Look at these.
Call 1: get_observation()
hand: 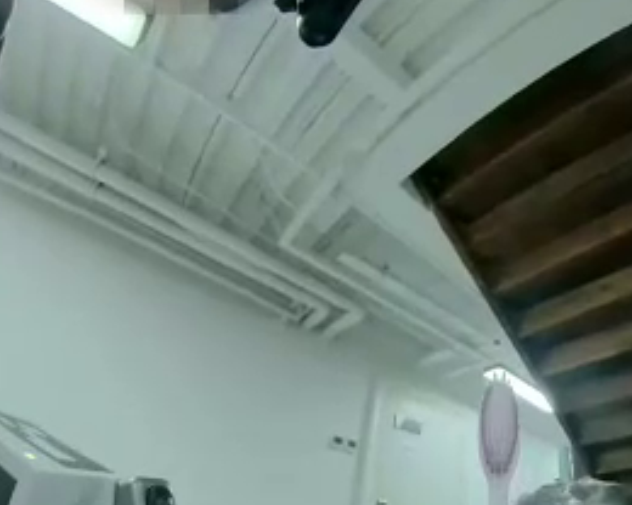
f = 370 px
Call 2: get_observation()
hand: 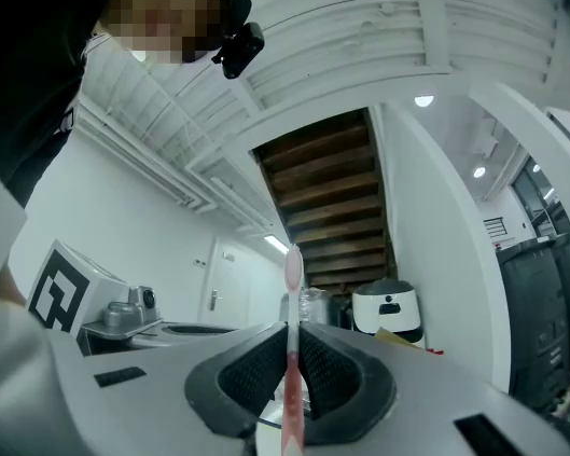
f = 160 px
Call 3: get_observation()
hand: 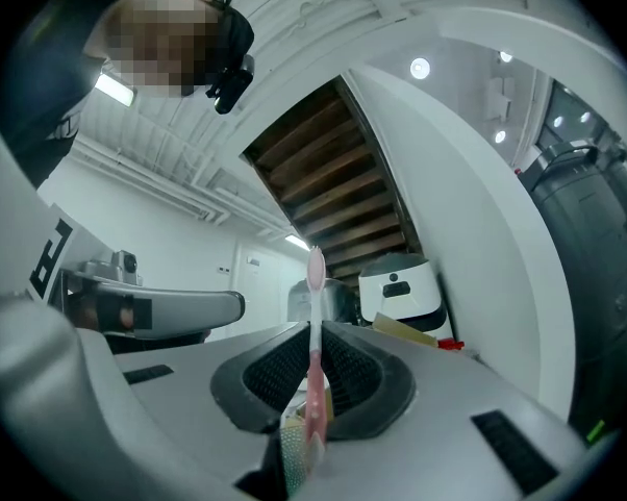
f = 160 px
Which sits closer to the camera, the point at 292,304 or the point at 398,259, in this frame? The point at 398,259.
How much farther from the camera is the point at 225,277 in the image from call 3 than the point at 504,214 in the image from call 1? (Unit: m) 0.69 m.
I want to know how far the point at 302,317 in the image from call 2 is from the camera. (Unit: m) 1.29 m.
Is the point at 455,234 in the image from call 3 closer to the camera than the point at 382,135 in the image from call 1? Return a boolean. True
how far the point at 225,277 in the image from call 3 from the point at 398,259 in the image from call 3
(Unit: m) 2.42 m.
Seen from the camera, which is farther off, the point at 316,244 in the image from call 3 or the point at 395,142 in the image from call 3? The point at 316,244 in the image from call 3.
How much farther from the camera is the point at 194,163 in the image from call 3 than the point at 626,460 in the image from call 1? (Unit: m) 0.30 m.
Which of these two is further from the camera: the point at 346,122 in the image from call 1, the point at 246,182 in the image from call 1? The point at 246,182 in the image from call 1.
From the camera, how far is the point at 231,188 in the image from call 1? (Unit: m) 2.45 m.
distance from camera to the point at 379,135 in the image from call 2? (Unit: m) 1.46 m.
